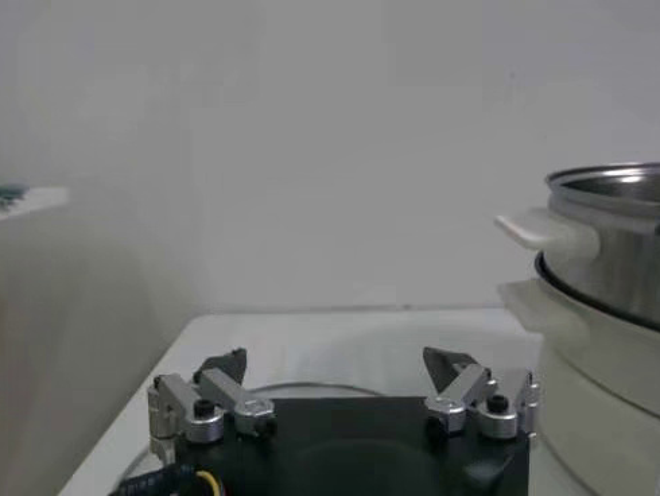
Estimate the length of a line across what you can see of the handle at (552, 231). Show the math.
Physical span ≈ 7.8 cm
Opposite edges: (496, 218), (598, 243)
Span in pixels = √((598 - 496)² + (243 - 218)²) = 105 px
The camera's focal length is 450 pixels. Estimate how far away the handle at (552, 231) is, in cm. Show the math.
Distance from the camera = focal length × physical span / span in pixels = 450 × 7.8 / 105 = 33.4 cm
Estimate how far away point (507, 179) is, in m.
0.611
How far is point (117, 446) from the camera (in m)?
0.398
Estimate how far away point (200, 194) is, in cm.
65.0
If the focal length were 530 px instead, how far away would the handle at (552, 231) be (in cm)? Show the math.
Distance from the camera = focal length × physical span / span in pixels = 530 × 7.8 / 105 = 39.4 cm
